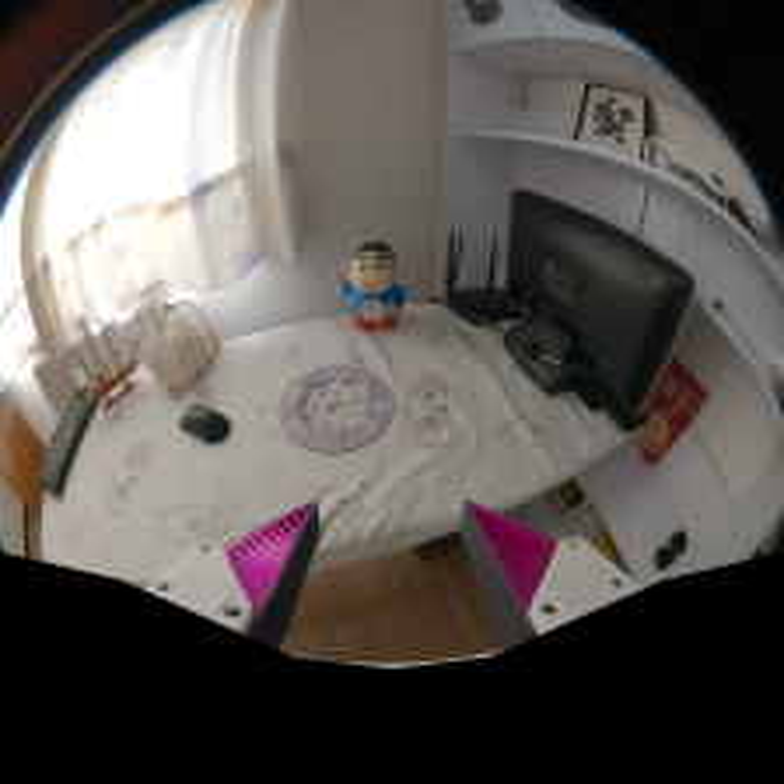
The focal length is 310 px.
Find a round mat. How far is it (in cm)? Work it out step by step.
Location: (323, 407)
Edge pixels: (278, 409), (393, 409)
Span in the image = 393 - 278 = 115 px
Physical span ≈ 22.5 cm
Distance from the camera = focal length · physical span / span in the image = 310 · 22.5 / 115 = 60.7 cm
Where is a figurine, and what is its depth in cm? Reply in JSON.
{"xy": [372, 285], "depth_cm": 64.4}
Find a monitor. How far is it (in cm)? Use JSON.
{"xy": [596, 306], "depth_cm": 47.2}
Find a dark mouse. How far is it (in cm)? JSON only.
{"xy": [208, 425], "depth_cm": 49.6}
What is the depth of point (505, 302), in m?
0.85
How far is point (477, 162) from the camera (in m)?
0.77
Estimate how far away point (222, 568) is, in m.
0.08
